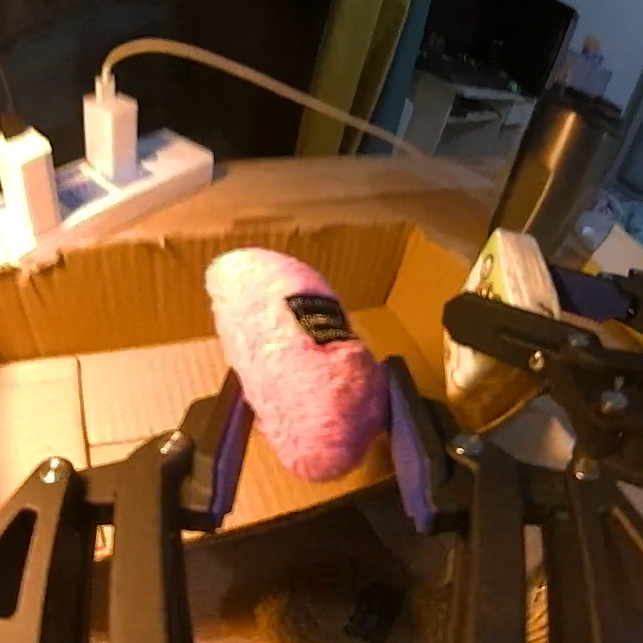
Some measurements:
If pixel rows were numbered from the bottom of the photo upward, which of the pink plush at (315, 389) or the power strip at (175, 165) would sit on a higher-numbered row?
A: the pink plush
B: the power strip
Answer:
B
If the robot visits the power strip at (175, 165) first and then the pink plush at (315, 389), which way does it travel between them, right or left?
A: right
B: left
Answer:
A
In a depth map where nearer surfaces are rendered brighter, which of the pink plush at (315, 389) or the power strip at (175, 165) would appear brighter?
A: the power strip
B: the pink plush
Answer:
B
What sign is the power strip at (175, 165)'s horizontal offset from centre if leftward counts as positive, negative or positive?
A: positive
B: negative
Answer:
A
